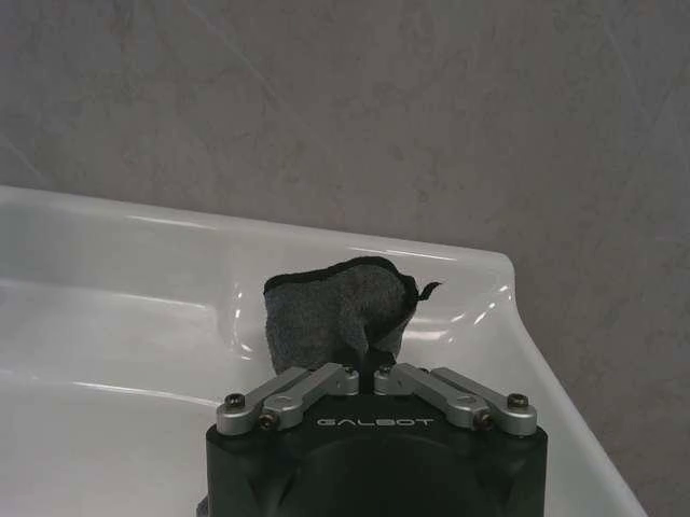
### So how far away from us is the spot at pixel (217, 277) in this picture? No need to be exact.
Approximately 311 mm

### Find the distance between the spot at pixel (125, 277) and the camera. No need to be exact.
Approximately 308 mm

### Find the depth of the spot at pixel (181, 243). No need to be exact.
Approximately 302 mm

### Tell me how far into the scene the spot at pixel (100, 285) sits, measured from the camera. No need to be exact.
Approximately 310 mm

### How far does the spot at pixel (300, 249) lie from the point of view of this shot? No need to be exact.
Approximately 314 mm

